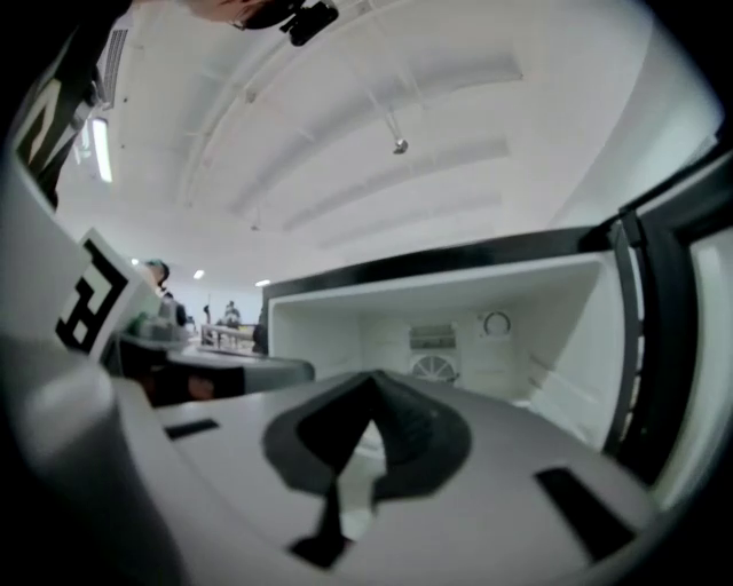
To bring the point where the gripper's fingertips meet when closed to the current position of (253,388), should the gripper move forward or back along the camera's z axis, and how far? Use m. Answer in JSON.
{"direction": "back", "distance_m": 0.023}

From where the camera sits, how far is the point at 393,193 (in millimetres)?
2985

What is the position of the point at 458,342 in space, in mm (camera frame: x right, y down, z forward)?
(161, 98, 285)

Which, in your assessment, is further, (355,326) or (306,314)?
(355,326)

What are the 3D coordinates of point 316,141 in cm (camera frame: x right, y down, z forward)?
(-76.8, -213.3, 198.1)

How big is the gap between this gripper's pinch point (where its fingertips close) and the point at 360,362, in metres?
0.289

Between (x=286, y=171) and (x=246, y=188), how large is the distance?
0.941 metres

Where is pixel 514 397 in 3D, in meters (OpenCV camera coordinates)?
(0.255, 0.192, 0.219)

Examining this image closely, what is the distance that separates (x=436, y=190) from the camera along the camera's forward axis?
273.7 cm

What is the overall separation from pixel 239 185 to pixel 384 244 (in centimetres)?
311.3

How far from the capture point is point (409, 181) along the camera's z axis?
278.0 centimetres

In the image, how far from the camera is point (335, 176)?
266.2 cm

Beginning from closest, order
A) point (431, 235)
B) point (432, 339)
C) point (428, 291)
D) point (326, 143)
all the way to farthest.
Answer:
point (428, 291), point (432, 339), point (326, 143), point (431, 235)

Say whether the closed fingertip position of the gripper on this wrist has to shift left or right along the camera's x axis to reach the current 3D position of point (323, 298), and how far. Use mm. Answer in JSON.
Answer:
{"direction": "left", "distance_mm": 42}

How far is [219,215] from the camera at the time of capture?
293.4cm

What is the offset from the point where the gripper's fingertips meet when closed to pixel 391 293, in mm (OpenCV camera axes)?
(26, -49, 51)

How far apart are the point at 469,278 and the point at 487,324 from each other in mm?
214

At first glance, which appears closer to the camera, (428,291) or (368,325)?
(428,291)

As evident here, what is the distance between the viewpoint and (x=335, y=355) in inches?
12.44

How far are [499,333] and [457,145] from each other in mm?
3045

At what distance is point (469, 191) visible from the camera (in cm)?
257.7

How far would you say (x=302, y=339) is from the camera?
0.840ft

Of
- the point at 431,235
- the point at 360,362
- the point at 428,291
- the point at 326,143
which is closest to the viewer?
the point at 428,291

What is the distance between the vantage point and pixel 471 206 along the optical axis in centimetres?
271.8

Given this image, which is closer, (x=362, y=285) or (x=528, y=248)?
(x=528, y=248)

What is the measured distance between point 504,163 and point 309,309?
3.639 meters

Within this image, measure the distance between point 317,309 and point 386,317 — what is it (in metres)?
0.151
